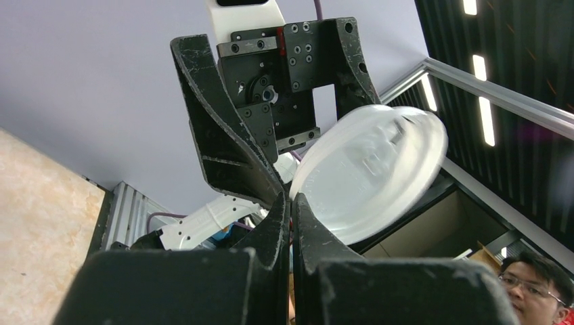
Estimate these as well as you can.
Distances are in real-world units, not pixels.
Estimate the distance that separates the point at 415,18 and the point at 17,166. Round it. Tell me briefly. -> About 39 in, straight-line.
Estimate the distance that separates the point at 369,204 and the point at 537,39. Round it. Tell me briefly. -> About 117 in, straight-line.
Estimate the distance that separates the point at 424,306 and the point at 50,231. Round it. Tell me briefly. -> About 28 in, straight-line.
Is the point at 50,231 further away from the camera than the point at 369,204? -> Yep
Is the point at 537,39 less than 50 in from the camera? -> Nope
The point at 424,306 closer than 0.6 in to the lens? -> Nope
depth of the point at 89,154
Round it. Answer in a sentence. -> It's roughly 29 in from the lens.
